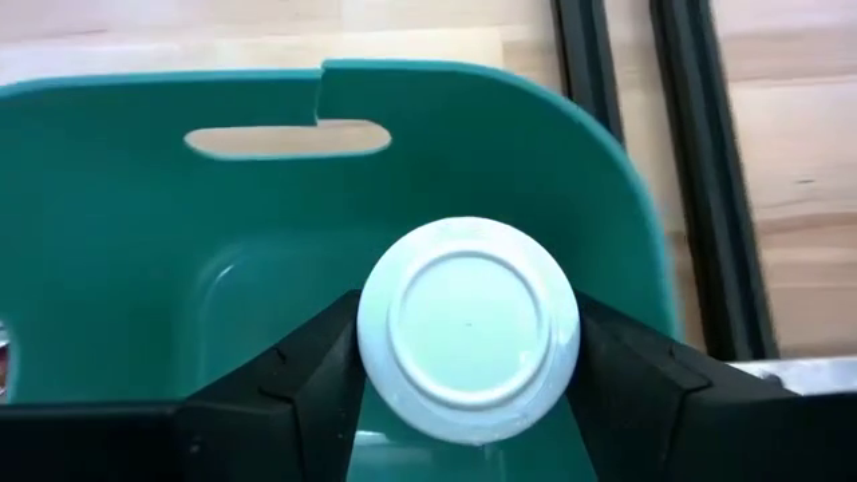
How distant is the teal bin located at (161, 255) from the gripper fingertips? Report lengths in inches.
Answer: 5.5in
